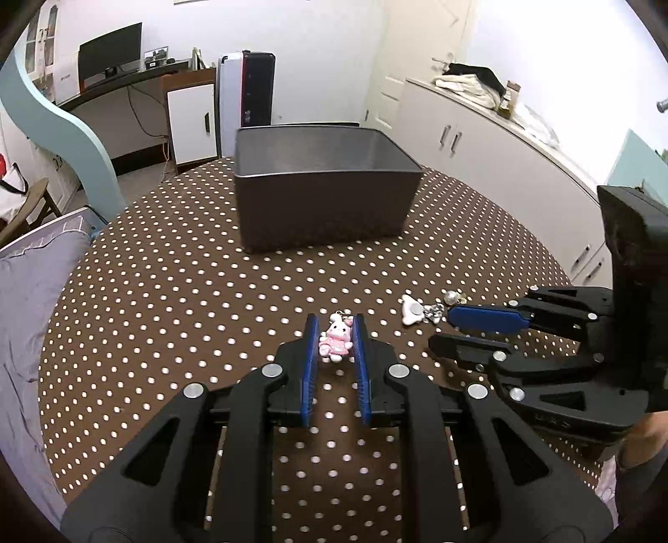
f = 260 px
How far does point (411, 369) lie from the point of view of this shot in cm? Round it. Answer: 8 cm.
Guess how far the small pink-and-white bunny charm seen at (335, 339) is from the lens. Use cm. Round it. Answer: 12 cm.
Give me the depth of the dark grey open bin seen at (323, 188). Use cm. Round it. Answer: 16 cm.
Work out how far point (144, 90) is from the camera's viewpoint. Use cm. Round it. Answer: 116 cm.
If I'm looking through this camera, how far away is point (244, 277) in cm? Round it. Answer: 17 cm.
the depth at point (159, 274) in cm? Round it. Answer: 16 cm.
